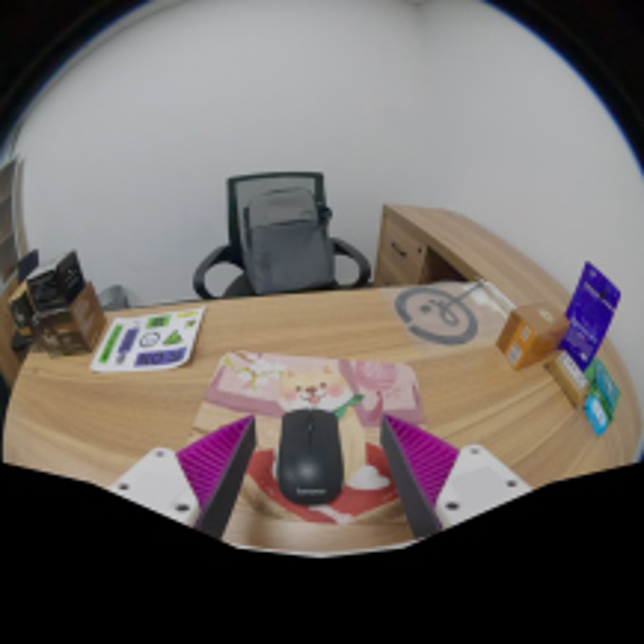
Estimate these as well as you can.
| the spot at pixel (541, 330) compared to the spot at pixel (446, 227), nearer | spot at pixel (541, 330) |
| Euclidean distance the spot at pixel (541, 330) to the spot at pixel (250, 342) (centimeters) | 43.9 |
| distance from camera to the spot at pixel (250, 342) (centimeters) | 35.8 |
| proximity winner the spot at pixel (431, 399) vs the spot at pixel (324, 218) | spot at pixel (431, 399) |
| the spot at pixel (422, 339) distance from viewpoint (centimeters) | 37.7 |
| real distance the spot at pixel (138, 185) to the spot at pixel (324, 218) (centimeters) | 115.9 |
